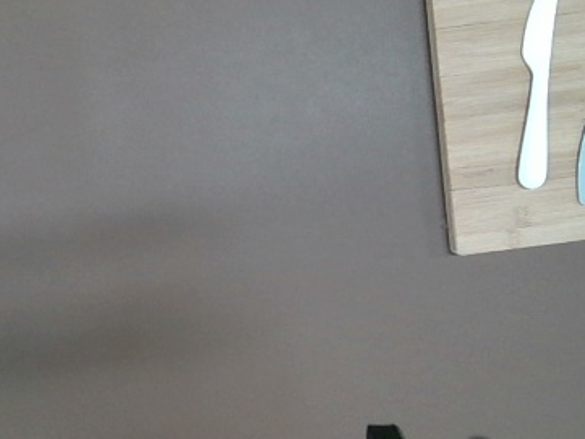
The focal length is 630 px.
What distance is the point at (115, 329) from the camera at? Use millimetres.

I'd say 526 millimetres.

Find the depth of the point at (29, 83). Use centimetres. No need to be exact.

That's 50 centimetres.

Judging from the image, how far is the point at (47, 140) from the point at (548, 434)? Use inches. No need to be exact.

Best guess: 20 inches.

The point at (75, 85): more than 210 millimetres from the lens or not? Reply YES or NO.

YES

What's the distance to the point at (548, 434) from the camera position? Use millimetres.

It's roughly 580 millimetres from the lens.

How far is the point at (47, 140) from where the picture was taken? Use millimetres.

The depth is 502 millimetres.

